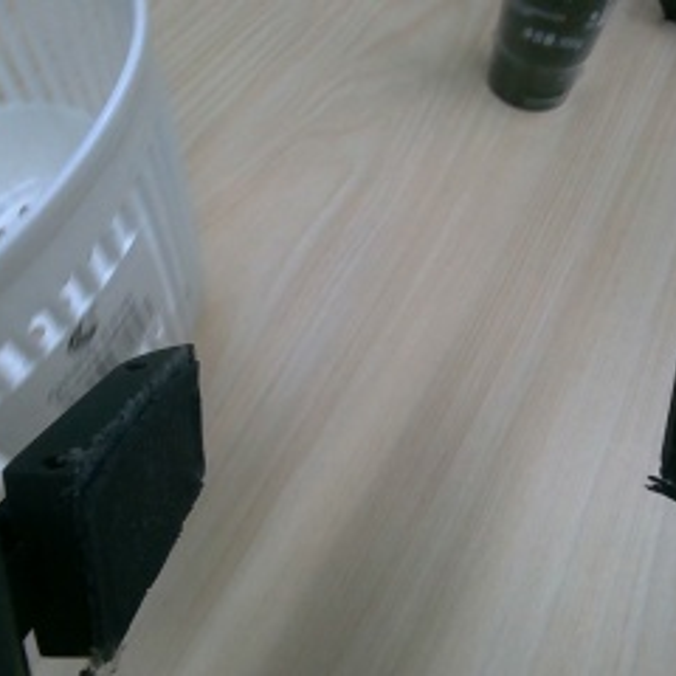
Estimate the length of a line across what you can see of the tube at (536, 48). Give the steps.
True span ≈ 3.4 cm
Edge pixels: (497, 41), (583, 58)
Apparent span = √((583 − 497)² + (58 − 41)²) = 88 px
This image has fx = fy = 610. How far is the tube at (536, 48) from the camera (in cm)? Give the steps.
Depth = focal length × true span ÷ apparent span = 610 × 3.4 ÷ 88 = 23.6 cm
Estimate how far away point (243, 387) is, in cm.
19.4
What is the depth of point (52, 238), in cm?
10.0
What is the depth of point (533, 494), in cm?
18.6
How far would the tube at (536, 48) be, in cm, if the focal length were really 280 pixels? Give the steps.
Depth = focal length × true span ÷ apparent span = 280 × 3.4 ÷ 88 = 10.8 cm
